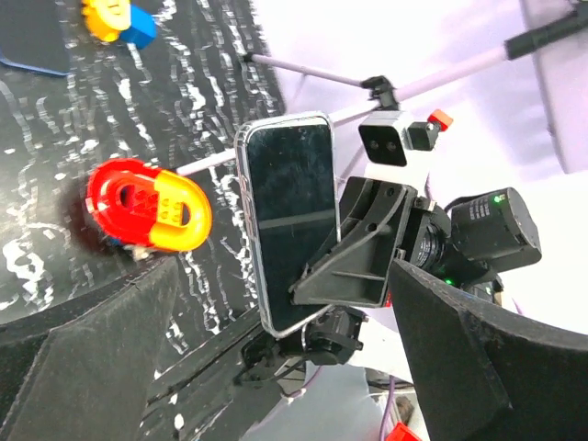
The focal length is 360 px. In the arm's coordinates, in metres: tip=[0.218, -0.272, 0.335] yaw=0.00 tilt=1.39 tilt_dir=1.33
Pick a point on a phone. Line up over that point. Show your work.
Phone: at (285, 155)
Spot straight below the gripper: (3, 321)
Gap right in the image ≈ 0.038 m
Gap up in the image ≈ 0.085 m
Image right, in the arm's axes = (cos(yaw), sin(yaw)) = (cos(0.00), sin(0.00)) = (1.000, 0.000)
Image up, in the arm's axes = (-sin(yaw), cos(yaw)) = (0.000, 1.000)
Move = gap right × image right + gap up × image up = 0.038 × (1.000, 0.000) + 0.085 × (0.000, 1.000) = (0.038, 0.085) m
Target = tip + move = (0.218, -0.272) + (0.038, 0.085) = (0.256, -0.187) m
Distance to move = √(0.038² + 0.085²) = 0.093 m
Already lined up (within 0.02 m)? 0.093 ≥ 0.02, so no
